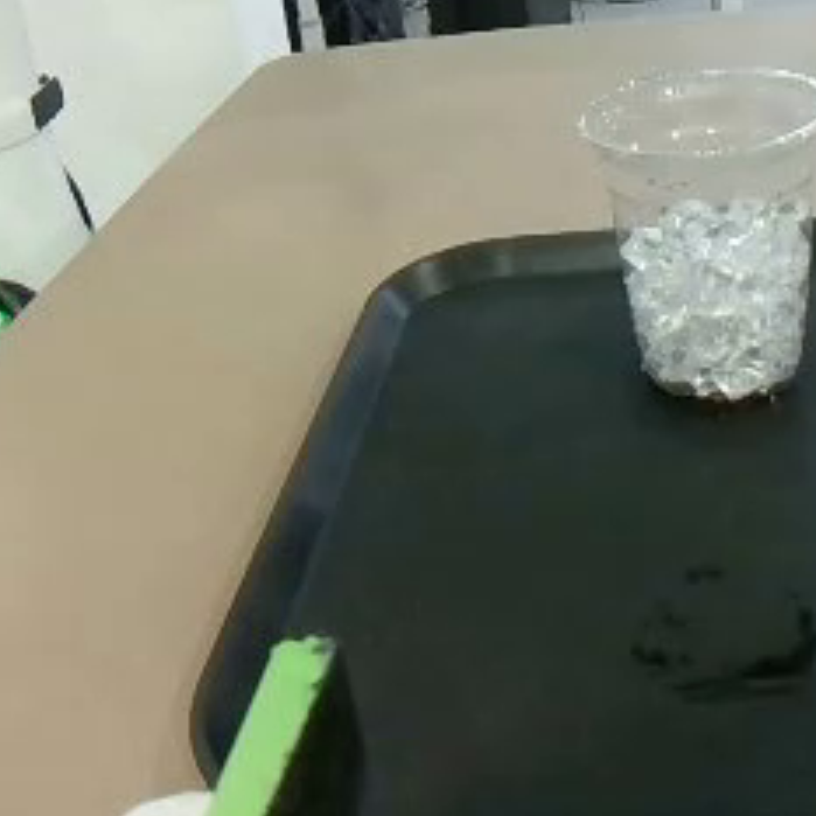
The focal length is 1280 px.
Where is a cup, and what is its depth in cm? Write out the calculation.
Position in the image: (705, 232)
Edge pixels: (709, 71), (709, 397)
Apparent size = 397 - 71 = 326 px
Real size ~ 11.5 cm
Distance = focal length * real size / apparent size = 1280 * 11.5 / 326 = 45.2 cm
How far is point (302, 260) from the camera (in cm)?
61.6
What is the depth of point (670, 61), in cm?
83.9
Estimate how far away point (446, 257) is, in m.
0.556
